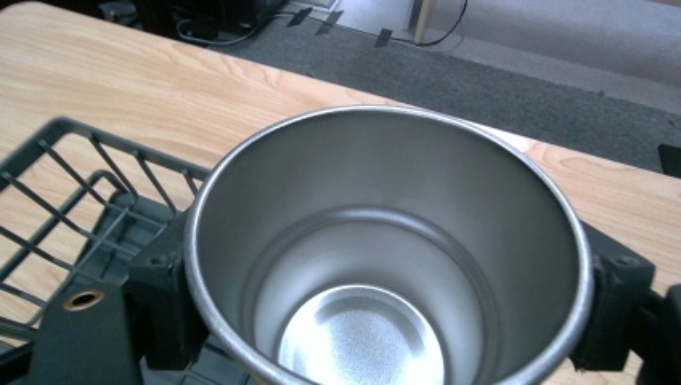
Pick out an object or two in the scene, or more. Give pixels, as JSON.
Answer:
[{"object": "steel cup", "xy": [386, 265]}]

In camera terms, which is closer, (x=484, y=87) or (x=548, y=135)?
(x=548, y=135)

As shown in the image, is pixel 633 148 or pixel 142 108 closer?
pixel 142 108

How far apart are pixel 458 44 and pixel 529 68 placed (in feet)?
0.961

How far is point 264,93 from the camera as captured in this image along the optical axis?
0.333 m

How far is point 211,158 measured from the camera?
0.287m

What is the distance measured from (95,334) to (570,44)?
1853 millimetres

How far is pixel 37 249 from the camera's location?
0.578ft

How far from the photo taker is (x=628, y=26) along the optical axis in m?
1.542

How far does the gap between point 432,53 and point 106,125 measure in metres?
1.334

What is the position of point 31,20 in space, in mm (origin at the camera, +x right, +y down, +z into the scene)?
(-340, -190, 383)

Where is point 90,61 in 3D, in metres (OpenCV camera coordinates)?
(-0.251, -0.132, 0.349)

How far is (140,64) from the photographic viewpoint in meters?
0.349

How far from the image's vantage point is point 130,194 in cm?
21.9

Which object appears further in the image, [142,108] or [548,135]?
[548,135]

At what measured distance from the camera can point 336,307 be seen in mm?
115

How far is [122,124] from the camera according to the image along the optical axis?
305 mm

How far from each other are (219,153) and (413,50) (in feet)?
4.276
